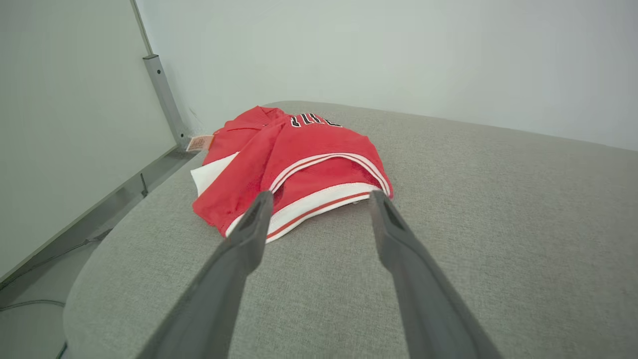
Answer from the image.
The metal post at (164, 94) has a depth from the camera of seventy-four centimetres.
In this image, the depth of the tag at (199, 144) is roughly thirty-one centimetres.
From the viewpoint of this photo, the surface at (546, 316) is seventeen centimetres away.
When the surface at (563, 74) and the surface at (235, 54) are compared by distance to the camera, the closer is the surface at (563, 74).
